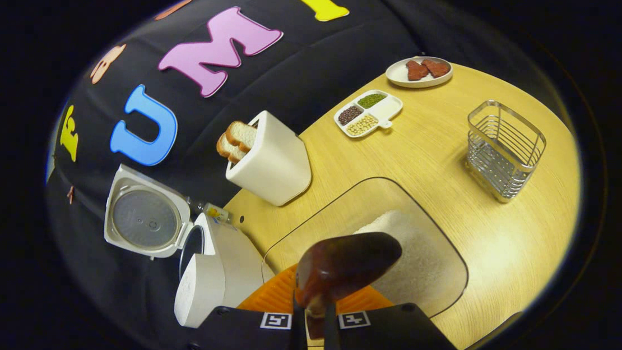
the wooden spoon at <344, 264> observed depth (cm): 7.0
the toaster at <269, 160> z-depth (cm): 32.4
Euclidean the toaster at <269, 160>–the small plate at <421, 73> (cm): 47.4
